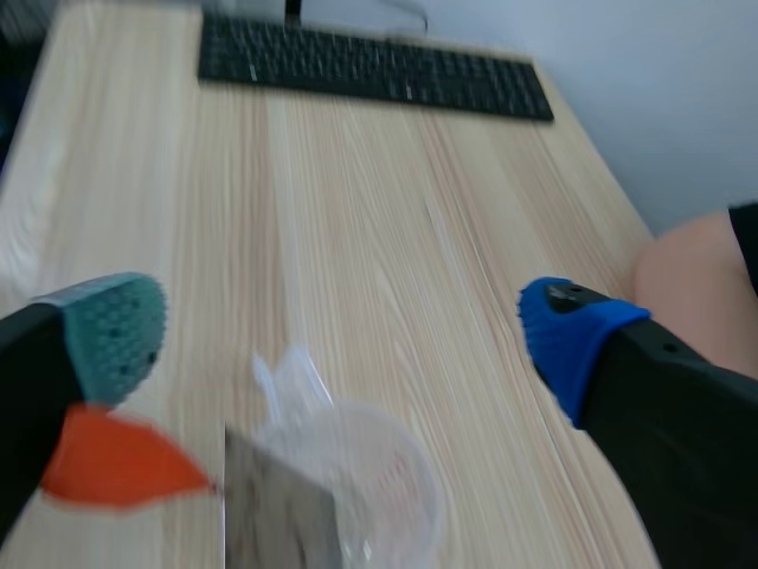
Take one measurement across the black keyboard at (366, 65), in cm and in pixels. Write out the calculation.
Physical size ≈ 41.2 cm
Edge pixels: (200, 46), (542, 87)
Size in the image = √((542 − 200)² + (87 − 46)²) = 344 px
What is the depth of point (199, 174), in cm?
39.7
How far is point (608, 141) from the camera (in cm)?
67.3
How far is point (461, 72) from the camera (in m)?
0.568
